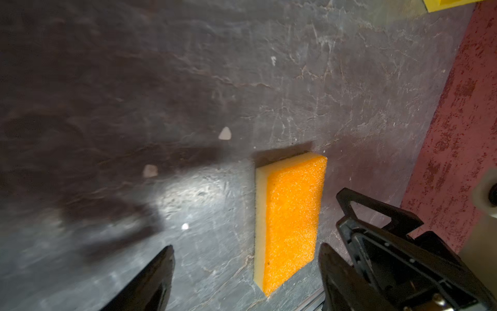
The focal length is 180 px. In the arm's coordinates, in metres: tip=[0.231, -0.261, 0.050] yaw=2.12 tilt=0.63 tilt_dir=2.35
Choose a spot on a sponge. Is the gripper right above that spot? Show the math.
Sponge: pixel (289, 180)
Spot straight below the gripper: (211, 213)
Gap right in the image ≈ 0.059 m
Gap up in the image ≈ 0.016 m
Image right, in the arm's axes = (cos(yaw), sin(yaw)) = (cos(2.12), sin(2.12)) = (-0.522, 0.853)
Image up, in the arm's axes = (-sin(yaw), cos(yaw)) = (-0.853, -0.522)
Move = gap right × image right + gap up × image up = 0.059 × (-0.522, 0.853) + 0.016 × (-0.853, -0.522) = (-0.044, 0.042) m
New position = tip + move = (0.231, -0.261) + (-0.044, 0.042) = (0.187, -0.219) m
Distance to move = √((-0.044)² + 0.042²) = 0.061 m
Lined up (within 0.02 m)? 0.061 ≥ 0.02, so no
